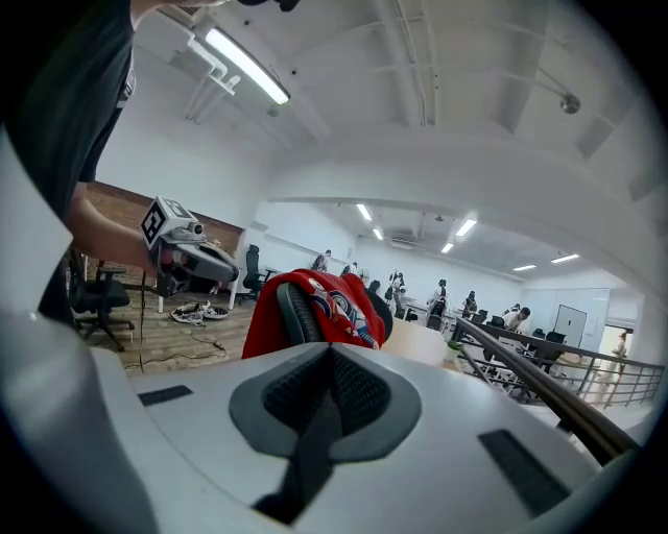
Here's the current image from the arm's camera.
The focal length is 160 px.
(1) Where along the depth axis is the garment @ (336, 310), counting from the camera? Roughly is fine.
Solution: 20 cm.
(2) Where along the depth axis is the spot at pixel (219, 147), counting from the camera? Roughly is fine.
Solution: 204 cm.
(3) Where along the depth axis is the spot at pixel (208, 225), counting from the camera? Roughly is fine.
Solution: 238 cm.
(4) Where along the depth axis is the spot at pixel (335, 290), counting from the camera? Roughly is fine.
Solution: 23 cm.
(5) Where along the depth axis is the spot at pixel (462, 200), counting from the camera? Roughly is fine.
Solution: 141 cm.
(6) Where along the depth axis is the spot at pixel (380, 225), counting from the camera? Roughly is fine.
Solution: 573 cm.
